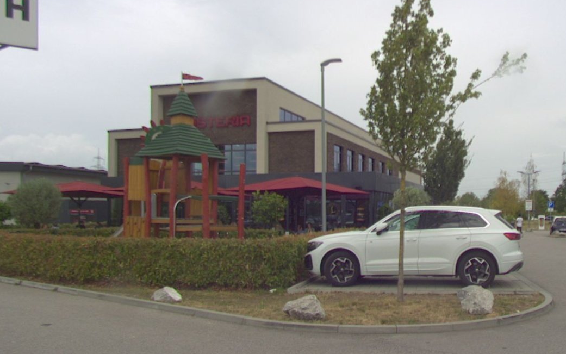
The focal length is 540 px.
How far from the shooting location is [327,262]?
1147 cm

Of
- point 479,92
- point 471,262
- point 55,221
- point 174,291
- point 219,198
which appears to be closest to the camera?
point 479,92

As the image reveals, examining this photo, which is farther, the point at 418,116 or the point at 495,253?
the point at 495,253

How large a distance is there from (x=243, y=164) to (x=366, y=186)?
11156mm

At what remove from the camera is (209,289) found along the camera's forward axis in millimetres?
11586

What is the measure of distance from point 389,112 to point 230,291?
501 cm

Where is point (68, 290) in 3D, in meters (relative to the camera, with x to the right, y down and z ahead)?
(-4.39, 2.30, 11.97)

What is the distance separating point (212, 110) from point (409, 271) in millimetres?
25166

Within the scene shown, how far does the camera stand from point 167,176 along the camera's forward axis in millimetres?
17932

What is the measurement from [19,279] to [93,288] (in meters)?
3.50

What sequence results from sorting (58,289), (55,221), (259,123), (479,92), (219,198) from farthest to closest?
(259,123) → (55,221) → (219,198) → (58,289) → (479,92)

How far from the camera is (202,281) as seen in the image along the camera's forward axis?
11569 mm

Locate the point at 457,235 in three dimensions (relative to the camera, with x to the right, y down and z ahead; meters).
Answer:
(3.60, 1.17, 10.75)

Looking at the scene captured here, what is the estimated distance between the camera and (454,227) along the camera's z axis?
10809mm

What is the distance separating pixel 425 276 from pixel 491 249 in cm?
146

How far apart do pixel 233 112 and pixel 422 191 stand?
50.4 ft

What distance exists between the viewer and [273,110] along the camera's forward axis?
33447 mm

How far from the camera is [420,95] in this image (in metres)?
8.79

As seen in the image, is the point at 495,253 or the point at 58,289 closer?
the point at 495,253

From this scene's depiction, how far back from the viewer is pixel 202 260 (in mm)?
11613

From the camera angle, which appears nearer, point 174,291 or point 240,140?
point 174,291

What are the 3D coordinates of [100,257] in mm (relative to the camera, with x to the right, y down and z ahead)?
(-3833, 1691, 12248)

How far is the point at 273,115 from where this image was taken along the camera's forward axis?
110ft
